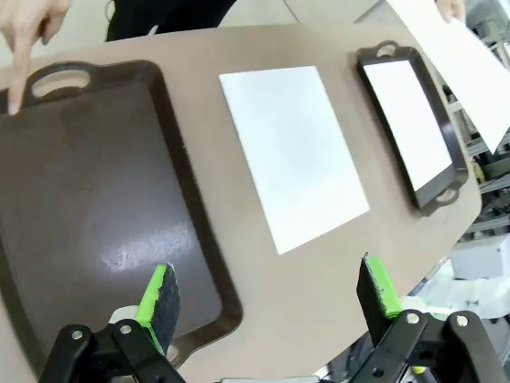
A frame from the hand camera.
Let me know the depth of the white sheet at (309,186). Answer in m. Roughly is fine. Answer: 0.54m.
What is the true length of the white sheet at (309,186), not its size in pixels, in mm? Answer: 298mm.
